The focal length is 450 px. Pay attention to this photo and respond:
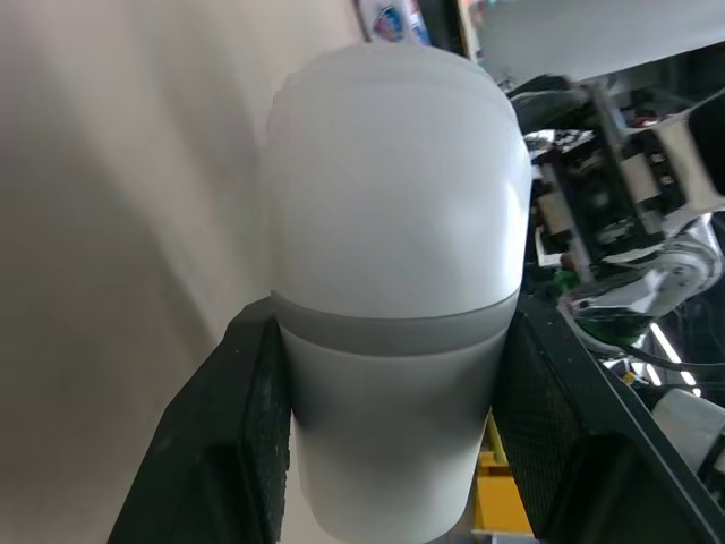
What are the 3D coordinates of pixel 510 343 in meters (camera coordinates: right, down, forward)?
(0.026, 0.013, 0.079)

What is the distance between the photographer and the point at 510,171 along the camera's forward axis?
6.9cm

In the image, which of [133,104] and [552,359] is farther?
[133,104]

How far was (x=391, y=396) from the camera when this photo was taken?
0.071 m

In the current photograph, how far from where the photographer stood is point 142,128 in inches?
4.32

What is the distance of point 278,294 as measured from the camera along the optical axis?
0.073 metres

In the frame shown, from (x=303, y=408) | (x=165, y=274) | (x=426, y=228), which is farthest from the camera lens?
(x=165, y=274)

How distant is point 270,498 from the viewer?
6.6cm

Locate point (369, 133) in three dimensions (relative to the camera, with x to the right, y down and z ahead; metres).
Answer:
(0.001, -0.020, 0.065)

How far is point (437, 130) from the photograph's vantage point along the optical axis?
0.065 m

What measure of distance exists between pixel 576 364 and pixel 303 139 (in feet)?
0.173

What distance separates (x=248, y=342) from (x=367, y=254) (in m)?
0.025

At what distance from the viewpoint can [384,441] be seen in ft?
0.253

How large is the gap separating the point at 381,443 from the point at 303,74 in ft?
0.212

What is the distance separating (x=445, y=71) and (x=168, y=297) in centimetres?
7.9

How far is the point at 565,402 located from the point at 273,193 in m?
0.053

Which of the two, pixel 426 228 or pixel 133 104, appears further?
pixel 133 104

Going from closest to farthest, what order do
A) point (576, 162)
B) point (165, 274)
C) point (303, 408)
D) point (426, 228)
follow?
point (426, 228), point (303, 408), point (165, 274), point (576, 162)

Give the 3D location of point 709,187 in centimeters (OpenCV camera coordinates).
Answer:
(14.6, -3.5, 18.5)

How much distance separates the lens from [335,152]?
0.065m

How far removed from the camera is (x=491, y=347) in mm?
72
